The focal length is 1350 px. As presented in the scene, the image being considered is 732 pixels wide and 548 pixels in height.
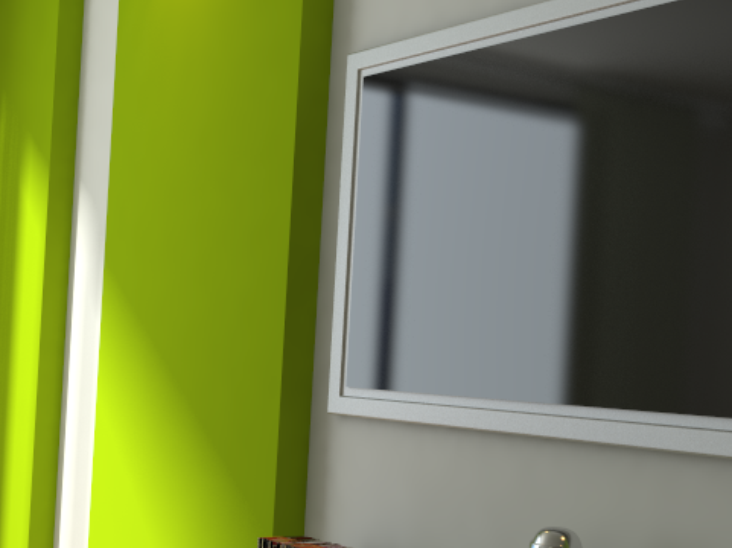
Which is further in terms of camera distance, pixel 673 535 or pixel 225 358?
pixel 225 358

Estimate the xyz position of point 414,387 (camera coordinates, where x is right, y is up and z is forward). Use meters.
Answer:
(0.11, -0.27, 3.24)

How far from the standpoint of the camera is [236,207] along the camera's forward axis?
12.5 ft

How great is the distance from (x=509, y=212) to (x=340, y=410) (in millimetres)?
748

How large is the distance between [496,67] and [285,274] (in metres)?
0.84

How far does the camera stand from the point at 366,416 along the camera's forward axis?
11.1 ft

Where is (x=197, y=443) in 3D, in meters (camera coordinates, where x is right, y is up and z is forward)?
(-0.49, -0.49, 3.89)

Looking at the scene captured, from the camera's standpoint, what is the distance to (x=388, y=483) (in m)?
3.34

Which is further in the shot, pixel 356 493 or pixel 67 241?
pixel 67 241

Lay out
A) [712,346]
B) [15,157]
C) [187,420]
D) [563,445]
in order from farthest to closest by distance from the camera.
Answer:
[15,157]
[187,420]
[563,445]
[712,346]

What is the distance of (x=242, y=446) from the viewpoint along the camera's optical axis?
3.69 metres

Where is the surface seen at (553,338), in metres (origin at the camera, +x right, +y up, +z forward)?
(0.39, -0.14, 2.90)

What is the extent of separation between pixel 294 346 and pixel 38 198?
1760mm

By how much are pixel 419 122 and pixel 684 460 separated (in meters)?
1.10

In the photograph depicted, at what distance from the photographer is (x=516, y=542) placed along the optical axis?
117 inches

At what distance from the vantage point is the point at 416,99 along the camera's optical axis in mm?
3333

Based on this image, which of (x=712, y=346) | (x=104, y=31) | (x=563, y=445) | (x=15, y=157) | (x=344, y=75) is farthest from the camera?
(x=15, y=157)

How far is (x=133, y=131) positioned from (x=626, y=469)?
223 centimetres

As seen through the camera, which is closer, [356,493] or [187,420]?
[356,493]

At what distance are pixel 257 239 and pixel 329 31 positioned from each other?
1.94 ft

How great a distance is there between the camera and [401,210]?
334 cm

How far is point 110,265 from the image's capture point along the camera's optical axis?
174 inches

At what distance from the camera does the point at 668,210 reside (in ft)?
8.82
